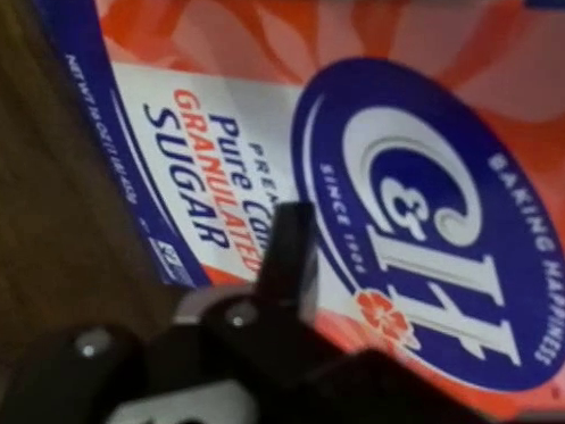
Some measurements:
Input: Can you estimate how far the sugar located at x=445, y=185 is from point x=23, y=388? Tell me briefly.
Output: Measured in 3D, the distance from point x=23, y=388 to the sugar located at x=445, y=185 is 78 millimeters.
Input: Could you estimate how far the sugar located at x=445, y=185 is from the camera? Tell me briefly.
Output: The sugar located at x=445, y=185 sits 149 millimeters from the camera.
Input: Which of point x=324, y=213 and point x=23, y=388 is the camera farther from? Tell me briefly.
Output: Comparing point x=23, y=388 and point x=324, y=213, the more distant object is point x=324, y=213.
